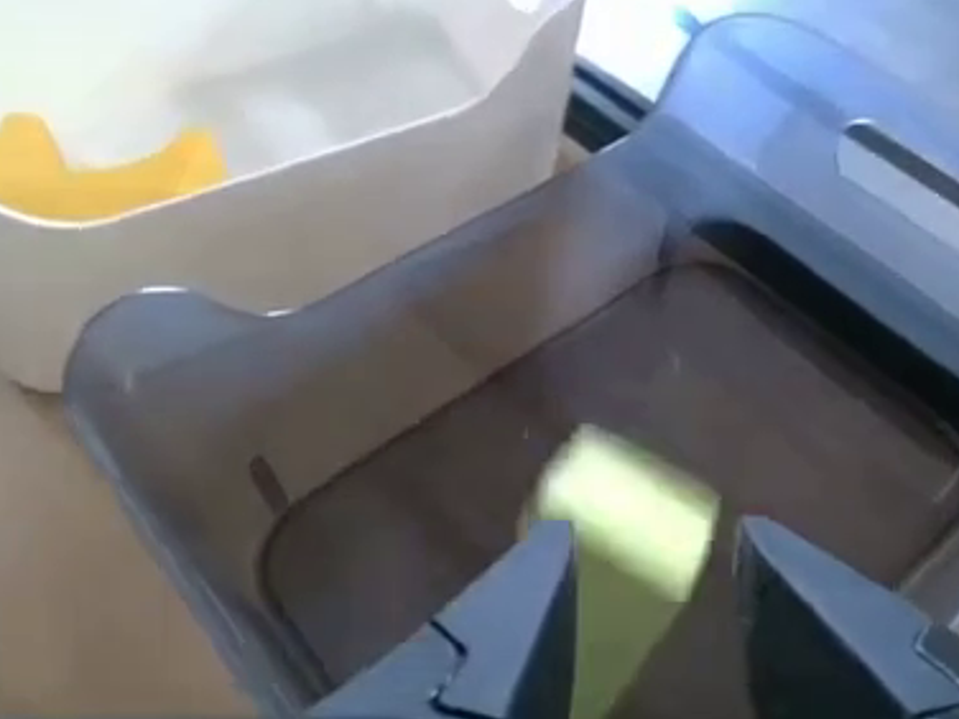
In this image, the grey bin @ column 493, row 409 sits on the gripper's left.
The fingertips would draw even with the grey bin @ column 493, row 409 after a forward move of 0.127 m.
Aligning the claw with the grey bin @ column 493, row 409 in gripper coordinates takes 0.037 m left and 0.027 m down.
